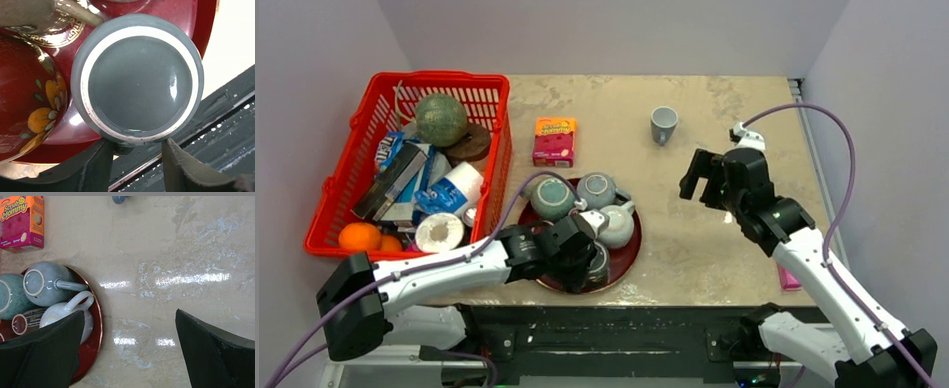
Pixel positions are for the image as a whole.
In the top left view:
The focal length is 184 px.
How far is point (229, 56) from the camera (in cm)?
20.5
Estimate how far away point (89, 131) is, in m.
0.21
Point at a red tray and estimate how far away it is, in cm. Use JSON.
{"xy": [204, 21], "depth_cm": 17.0}
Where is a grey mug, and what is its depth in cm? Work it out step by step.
Pixel: (137, 78)
Opposite edges: (90, 127), (184, 33)
Size in the image = sqrt((184 - 90)**2 + (127 - 33)**2) = 133 px
Actual size ~ 7.7 cm
Distance = focal length * actual size / size in the image = 184 * 7.7 / 133 = 10.7 cm
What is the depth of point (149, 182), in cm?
24.7
